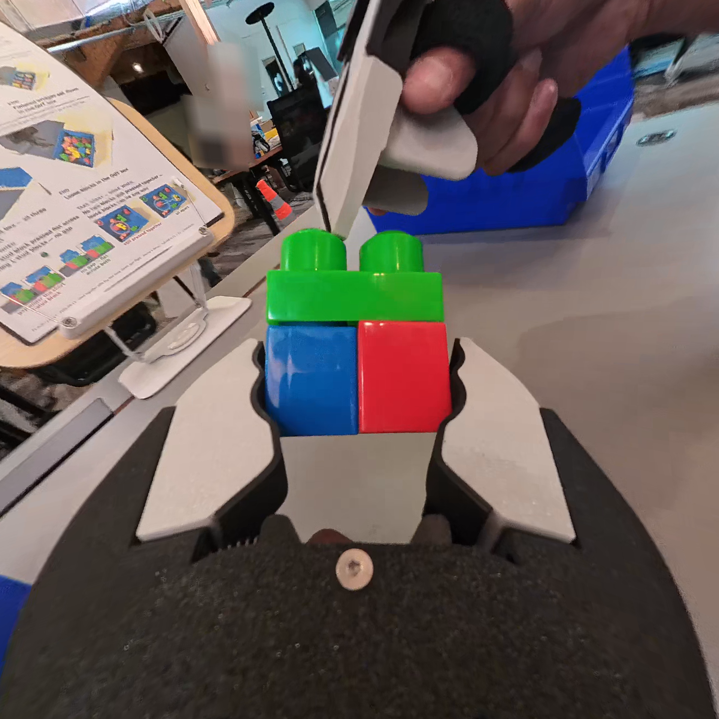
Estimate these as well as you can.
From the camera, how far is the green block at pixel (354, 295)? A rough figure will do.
~0.11 m.
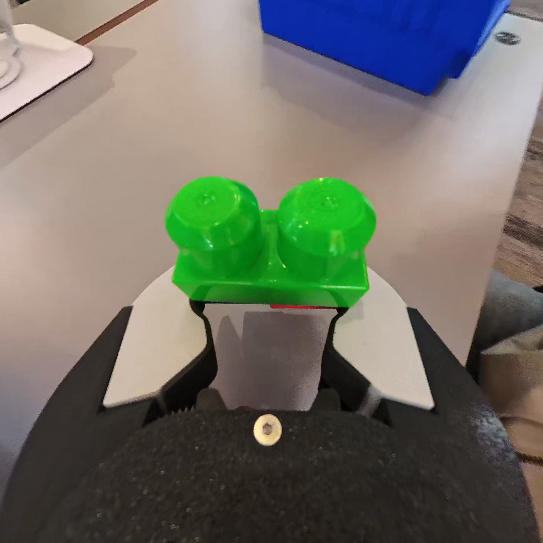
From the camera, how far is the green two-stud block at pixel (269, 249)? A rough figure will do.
~0.08 m.
